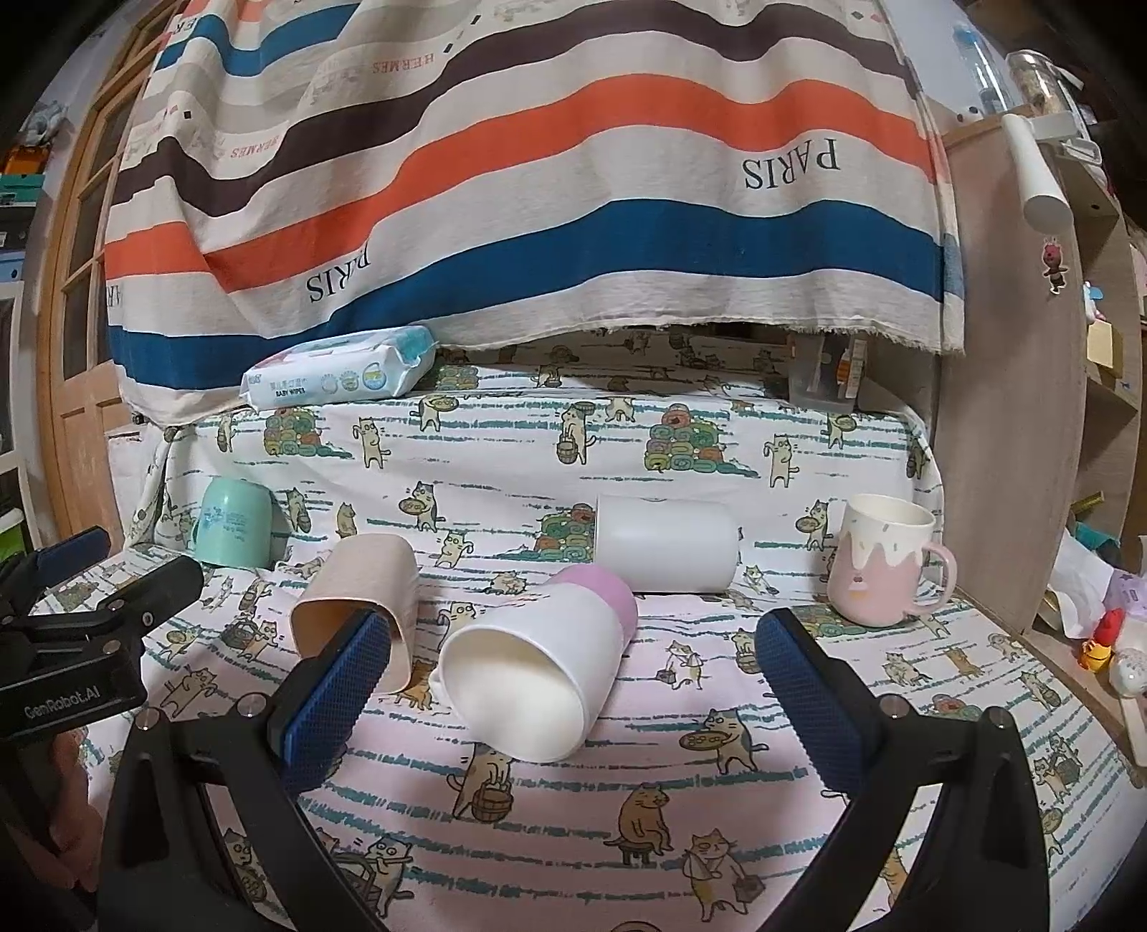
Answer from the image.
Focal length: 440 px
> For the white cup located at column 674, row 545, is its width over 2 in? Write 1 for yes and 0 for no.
1
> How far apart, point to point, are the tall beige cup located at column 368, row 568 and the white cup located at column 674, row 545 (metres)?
My estimate is 0.216 m.
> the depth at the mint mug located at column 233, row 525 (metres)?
About 0.343 m.
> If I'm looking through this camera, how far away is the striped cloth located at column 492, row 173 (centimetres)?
The striped cloth located at column 492, row 173 sits about 35.4 cm away.
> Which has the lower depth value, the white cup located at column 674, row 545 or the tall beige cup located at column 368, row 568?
The nearer one is the tall beige cup.
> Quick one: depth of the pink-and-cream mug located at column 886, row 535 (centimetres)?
That's 26.6 cm.
